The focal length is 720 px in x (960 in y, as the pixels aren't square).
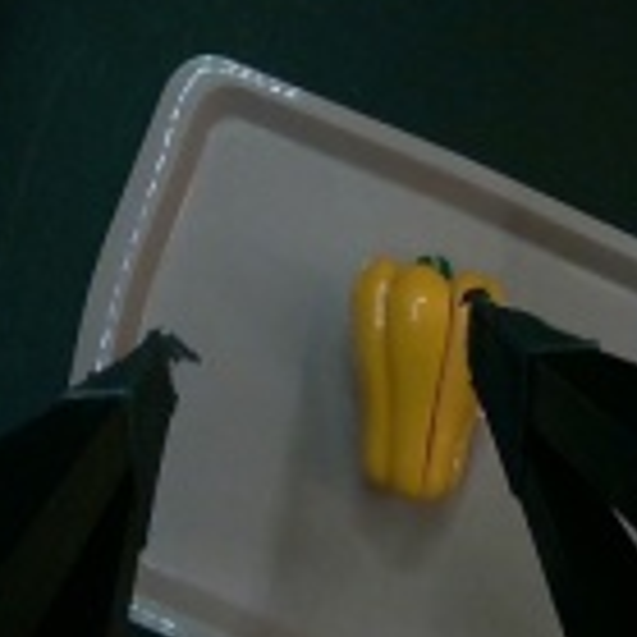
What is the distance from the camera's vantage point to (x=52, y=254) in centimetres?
25.1

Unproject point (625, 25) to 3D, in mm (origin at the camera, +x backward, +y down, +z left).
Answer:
(-279, -87, -122)

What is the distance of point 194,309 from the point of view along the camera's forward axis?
25.4 centimetres

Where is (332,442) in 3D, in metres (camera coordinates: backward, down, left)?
(-0.257, 0.032, -0.005)

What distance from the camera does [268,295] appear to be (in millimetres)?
258

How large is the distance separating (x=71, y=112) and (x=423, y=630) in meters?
0.18

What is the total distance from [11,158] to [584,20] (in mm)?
221

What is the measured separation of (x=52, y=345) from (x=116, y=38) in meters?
0.09

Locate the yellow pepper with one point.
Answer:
(414, 382)

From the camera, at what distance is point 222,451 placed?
25.2 cm

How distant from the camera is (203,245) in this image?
257 millimetres

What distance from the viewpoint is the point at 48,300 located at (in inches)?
9.82

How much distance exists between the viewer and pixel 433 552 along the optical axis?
25.7cm

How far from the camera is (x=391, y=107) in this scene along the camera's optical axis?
268 mm

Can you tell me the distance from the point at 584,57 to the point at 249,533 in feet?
0.61
